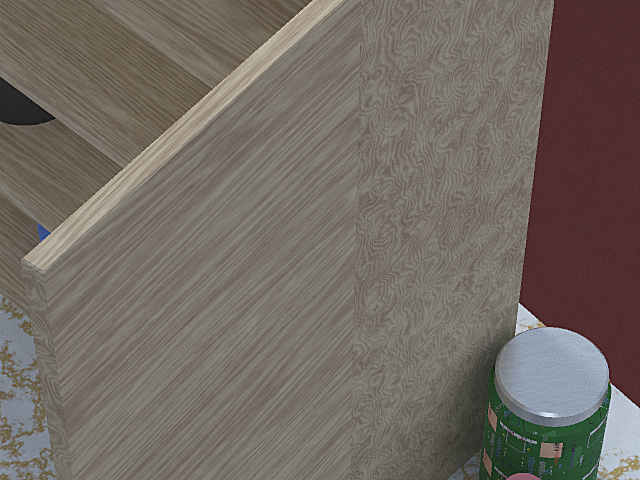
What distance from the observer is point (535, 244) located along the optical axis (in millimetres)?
2679

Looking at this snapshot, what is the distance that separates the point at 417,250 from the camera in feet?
4.356

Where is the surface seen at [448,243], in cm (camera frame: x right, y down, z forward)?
(8.3, 0.2, 135.7)

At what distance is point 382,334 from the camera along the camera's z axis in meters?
1.357

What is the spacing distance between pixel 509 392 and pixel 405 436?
8.1 centimetres

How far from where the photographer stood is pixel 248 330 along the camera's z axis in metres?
1.179

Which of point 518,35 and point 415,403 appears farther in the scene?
point 415,403

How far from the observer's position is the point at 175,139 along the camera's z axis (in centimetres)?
101.8

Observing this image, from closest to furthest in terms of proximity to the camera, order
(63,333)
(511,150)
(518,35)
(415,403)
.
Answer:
(63,333) < (518,35) < (511,150) < (415,403)

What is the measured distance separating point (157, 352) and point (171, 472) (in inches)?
4.44

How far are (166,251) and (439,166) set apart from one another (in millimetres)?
283

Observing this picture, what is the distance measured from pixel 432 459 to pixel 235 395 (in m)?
0.365

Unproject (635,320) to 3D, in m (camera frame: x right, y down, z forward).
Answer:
(0.391, 0.100, 2.598)

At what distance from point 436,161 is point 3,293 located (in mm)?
539

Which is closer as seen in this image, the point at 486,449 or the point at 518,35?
the point at 518,35

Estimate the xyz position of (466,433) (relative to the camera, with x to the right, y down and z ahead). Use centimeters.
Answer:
(10.9, 14.4, 156.3)

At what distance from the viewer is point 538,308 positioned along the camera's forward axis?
2.610 m

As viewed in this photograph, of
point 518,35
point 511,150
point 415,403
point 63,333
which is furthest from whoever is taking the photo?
point 415,403

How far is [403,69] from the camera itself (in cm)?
118.5

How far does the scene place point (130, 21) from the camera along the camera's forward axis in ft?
4.235

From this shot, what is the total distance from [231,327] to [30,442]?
1.613 feet

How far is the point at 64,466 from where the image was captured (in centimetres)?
108.5
